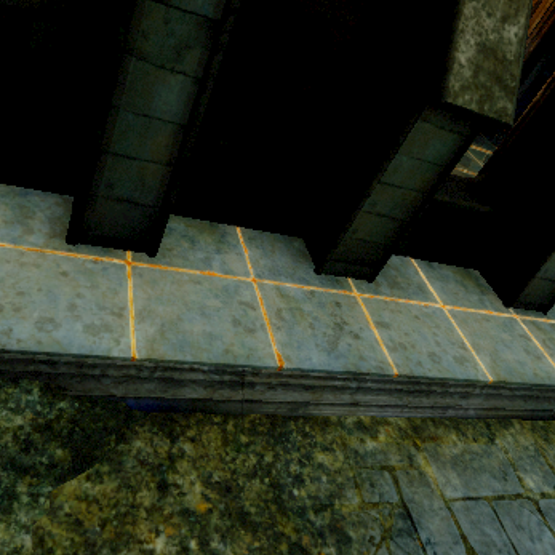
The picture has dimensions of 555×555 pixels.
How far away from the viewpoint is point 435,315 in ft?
17.8

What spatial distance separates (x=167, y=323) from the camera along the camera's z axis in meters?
3.79

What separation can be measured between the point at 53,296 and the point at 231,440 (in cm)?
159

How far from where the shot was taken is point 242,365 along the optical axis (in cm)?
383

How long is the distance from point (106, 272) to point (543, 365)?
4.50m

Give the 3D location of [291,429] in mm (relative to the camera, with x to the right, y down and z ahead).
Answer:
(94, 1120, 3969)

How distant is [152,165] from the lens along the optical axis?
12.3ft

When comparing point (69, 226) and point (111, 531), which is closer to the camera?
point (111, 531)

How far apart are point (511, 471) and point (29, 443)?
388 centimetres

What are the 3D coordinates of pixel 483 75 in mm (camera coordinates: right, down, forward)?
(1561, -1548, 3863)

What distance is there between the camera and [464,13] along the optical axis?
3.71 m

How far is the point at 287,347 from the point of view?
414 cm

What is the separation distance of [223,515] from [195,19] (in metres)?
3.15

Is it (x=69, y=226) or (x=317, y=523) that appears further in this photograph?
(x=69, y=226)

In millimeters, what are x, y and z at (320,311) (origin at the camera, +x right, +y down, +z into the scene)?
(374, 280, 4669)

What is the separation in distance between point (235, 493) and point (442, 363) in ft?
7.75

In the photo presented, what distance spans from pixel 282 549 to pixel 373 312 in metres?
2.33

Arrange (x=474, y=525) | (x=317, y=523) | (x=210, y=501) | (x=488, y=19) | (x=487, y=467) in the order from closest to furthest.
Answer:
(x=210, y=501), (x=317, y=523), (x=488, y=19), (x=474, y=525), (x=487, y=467)

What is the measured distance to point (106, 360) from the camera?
3.40 m

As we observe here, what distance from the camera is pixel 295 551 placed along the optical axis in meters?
3.33

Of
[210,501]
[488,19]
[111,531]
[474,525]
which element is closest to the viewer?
[111,531]

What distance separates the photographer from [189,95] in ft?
11.5

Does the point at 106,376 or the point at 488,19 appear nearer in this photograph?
the point at 106,376
